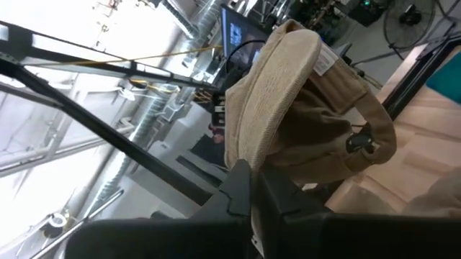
Operator: distance camera the tan hat located at (293, 147)
[inches] Leave out the unit.
Robot: 5.4
Operator: Test: the tan hat located at (293, 147) width greater than 8 inches?
Robot: Nope.
